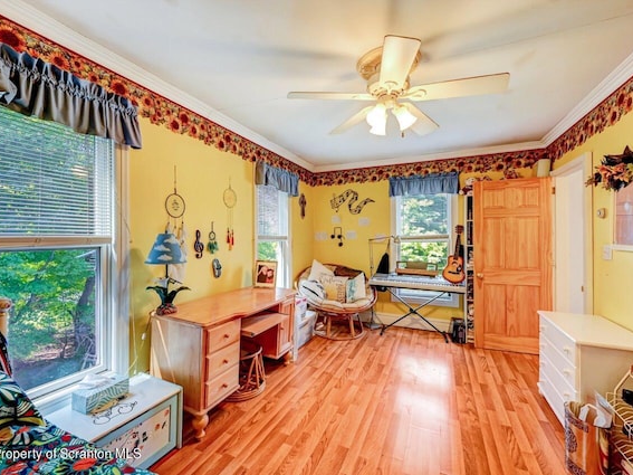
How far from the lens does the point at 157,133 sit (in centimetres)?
213

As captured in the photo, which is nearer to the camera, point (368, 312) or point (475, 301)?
point (475, 301)

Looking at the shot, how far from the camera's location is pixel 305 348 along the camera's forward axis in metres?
3.40

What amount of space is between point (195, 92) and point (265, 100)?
541 mm

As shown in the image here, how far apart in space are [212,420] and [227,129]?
249cm

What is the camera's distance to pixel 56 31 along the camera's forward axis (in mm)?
1511

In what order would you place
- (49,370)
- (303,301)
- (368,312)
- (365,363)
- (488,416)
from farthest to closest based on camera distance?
1. (368,312)
2. (303,301)
3. (365,363)
4. (488,416)
5. (49,370)

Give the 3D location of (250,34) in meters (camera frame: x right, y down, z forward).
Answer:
(-0.37, -1.14, 1.61)

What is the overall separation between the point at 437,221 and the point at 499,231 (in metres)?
0.81

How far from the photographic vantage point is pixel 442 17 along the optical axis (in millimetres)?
1504

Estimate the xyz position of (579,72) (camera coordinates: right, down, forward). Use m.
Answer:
(1.80, -1.14, 2.07)

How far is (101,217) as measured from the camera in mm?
1818

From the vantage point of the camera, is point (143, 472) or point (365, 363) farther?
point (365, 363)

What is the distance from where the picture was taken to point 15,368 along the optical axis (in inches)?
58.9

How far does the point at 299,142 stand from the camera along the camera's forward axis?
11.4 ft

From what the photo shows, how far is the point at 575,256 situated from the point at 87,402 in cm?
416

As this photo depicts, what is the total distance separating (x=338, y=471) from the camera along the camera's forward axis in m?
1.64

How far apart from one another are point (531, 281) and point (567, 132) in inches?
60.7

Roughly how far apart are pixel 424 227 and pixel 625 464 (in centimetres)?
295

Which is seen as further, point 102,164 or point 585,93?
point 585,93

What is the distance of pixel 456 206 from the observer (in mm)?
3908

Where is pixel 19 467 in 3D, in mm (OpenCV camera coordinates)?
(-991, 766, 926)

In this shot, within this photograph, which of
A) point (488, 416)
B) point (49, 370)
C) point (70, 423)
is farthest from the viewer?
point (488, 416)
